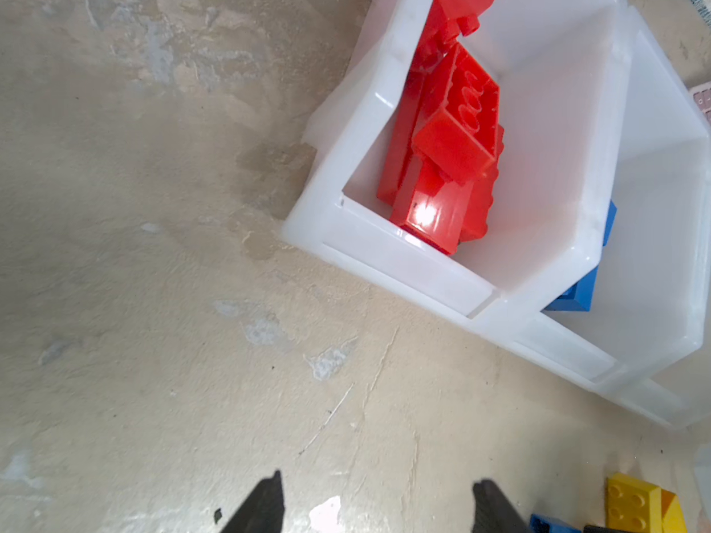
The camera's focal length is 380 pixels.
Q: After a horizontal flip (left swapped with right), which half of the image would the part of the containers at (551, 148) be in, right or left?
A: Left.
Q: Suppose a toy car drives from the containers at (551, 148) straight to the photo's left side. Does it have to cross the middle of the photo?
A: Yes.
